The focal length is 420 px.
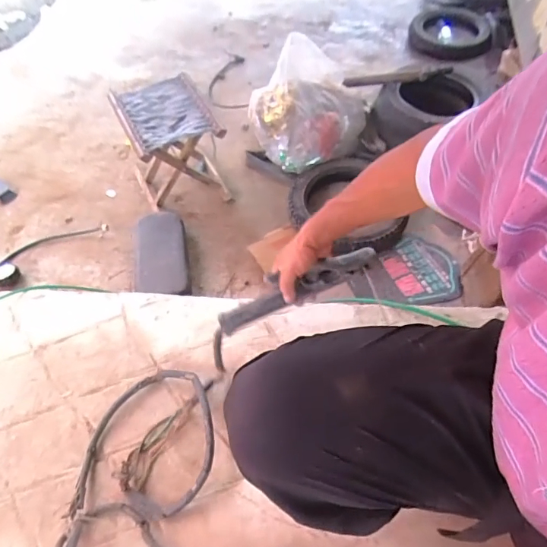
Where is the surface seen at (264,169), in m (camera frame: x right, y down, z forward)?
(-0.033, -0.362, 1.467)

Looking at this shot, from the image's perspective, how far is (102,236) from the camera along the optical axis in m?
1.310

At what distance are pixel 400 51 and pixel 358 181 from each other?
5.406ft

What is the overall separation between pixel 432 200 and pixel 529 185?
0.610 feet

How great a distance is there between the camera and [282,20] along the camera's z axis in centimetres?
206.0

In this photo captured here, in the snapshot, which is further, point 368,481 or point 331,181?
point 331,181

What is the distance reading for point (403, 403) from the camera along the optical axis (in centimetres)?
36.1

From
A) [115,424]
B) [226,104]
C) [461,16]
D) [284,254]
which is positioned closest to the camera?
[284,254]

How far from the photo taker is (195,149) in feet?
4.688

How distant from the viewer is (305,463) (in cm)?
34.8

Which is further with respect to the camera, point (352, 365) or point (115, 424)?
point (115, 424)

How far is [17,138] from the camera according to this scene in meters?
1.614

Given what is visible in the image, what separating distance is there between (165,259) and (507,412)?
1025 millimetres

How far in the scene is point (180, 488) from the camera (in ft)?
2.350

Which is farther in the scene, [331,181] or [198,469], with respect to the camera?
[331,181]

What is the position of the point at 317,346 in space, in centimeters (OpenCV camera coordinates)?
(4.1, 6.8, 39.4)

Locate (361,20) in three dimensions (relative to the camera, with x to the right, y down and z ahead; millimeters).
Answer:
(414, -1197, 2001)

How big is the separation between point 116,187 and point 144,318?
0.682m

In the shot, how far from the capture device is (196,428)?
30.96 inches

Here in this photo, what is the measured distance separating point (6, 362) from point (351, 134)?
117.3 centimetres

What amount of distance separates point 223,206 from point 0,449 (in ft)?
2.919

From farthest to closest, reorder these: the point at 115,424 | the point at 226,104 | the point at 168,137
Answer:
1. the point at 226,104
2. the point at 168,137
3. the point at 115,424

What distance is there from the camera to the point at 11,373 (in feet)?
3.178
